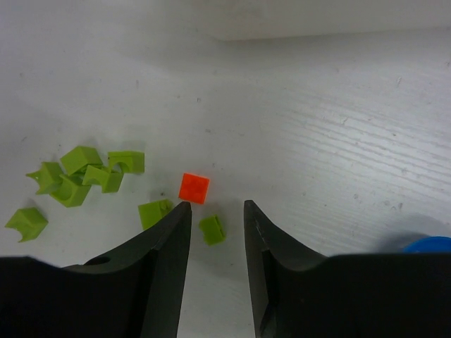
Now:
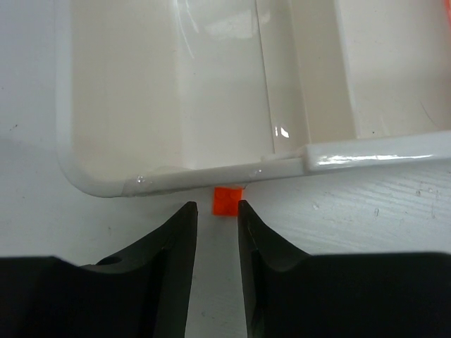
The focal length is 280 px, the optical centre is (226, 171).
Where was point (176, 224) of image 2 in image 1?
on the gripper
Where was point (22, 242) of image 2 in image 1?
[62, 91]
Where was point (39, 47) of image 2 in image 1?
out of view
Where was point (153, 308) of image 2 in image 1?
on the gripper
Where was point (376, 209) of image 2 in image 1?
[399, 78]
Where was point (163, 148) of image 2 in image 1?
out of view
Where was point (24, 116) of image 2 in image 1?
out of view
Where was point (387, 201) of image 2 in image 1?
[413, 70]
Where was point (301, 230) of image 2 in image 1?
[318, 93]
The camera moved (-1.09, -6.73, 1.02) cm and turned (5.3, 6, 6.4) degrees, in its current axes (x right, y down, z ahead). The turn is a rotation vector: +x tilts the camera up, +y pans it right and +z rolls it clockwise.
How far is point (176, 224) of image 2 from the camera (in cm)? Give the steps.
Match in image 1: it moves with the camera, so can't triangulate
Depth ≈ 10.7 cm
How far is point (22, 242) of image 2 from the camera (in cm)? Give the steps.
Match in image 1: (62, 91)
Lens distortion: small
Without the rotation = (62, 91) rotated by (-5.3, -6, -6.4) degrees = (17, 135)
Parallax in y = 135 − 242 = -107 px
Pixels from centre = 135 − 171 = -36 px
Depth = (focal length × move down − pixels from centre × move ahead) ÷ parallax = (280 × (-6.73) − (-36) × 1.02) ÷ (-107) = (-1884.4 − (-36.72)) ÷ (-107) = -1847.68 ÷ (-107) = 17.3 cm
